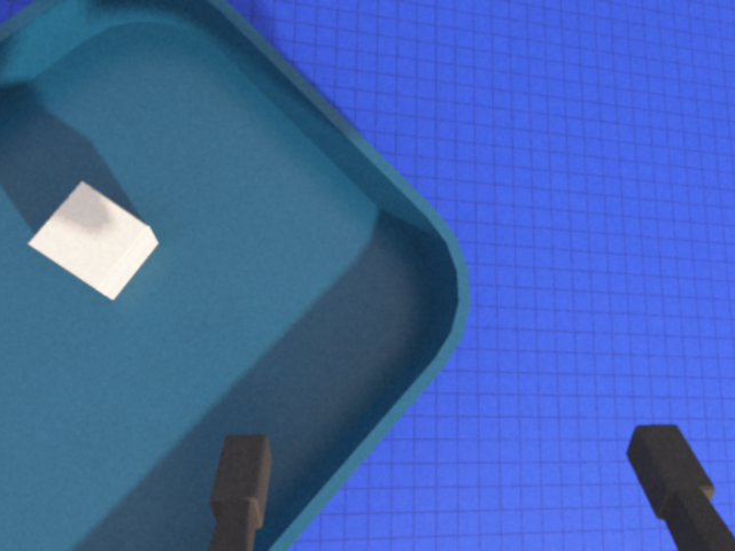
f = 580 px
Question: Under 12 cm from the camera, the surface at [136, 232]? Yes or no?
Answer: No.

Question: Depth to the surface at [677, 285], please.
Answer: Roughly 25.2 cm from the viewpoint.

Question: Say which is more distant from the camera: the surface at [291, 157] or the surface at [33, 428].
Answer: The more distant is the surface at [291, 157].

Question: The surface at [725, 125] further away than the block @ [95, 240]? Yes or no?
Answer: Yes.

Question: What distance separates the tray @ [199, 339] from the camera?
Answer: About 19.9 cm from the camera.

